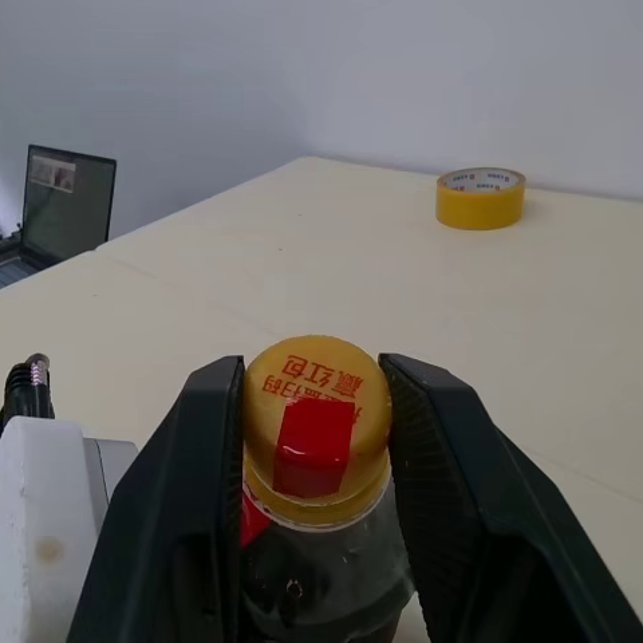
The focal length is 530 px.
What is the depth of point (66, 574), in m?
0.093
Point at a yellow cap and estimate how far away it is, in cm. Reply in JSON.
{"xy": [315, 391], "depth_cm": 8.6}
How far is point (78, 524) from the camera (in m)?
0.097
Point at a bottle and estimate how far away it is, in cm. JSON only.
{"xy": [324, 576], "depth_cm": 10.8}
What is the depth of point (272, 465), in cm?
8.4
